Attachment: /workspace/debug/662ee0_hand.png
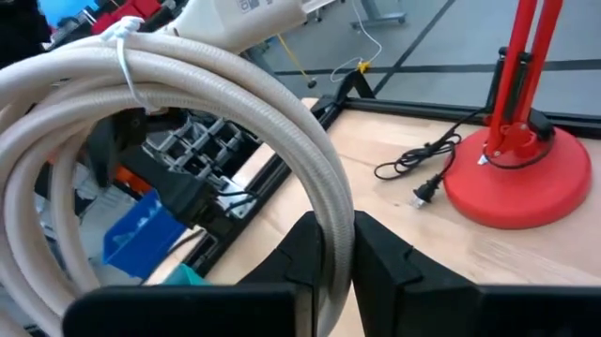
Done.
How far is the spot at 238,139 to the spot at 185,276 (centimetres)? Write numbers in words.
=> One hundred eighty-five centimetres
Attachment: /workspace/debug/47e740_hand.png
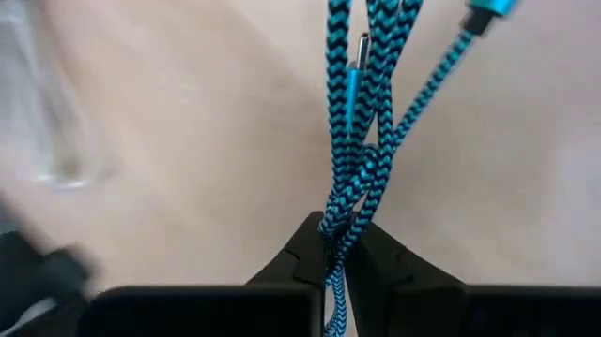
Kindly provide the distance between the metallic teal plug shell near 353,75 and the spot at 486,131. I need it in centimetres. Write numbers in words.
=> Seven centimetres
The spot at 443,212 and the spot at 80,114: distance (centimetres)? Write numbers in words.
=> Nineteen centimetres
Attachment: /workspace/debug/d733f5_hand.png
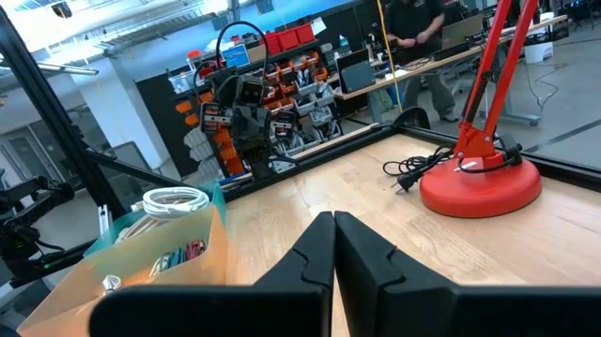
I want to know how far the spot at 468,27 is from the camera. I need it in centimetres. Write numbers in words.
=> Two hundred eighty-eight centimetres
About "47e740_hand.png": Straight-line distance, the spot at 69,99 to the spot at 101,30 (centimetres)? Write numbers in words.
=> Four centimetres
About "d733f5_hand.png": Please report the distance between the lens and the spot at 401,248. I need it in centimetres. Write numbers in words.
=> Thirty-seven centimetres
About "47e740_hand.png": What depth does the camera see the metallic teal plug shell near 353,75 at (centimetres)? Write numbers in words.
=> Seven centimetres
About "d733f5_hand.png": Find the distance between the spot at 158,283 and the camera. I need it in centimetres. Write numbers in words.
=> Thirty-eight centimetres
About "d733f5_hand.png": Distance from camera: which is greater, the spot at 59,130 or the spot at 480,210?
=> The spot at 59,130
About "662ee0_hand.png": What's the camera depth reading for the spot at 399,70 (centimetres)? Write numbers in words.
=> Two hundred twenty-nine centimetres
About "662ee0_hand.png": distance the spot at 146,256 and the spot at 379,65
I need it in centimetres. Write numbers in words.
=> Two hundred twenty-eight centimetres
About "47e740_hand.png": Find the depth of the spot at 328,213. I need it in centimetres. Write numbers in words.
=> Nine centimetres
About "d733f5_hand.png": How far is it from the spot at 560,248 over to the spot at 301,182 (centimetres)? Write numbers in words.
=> Forty-nine centimetres
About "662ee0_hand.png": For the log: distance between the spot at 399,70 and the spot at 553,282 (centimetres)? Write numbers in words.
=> Two hundred twenty-four centimetres
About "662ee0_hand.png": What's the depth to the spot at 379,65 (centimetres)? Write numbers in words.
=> Two hundred fifty centimetres
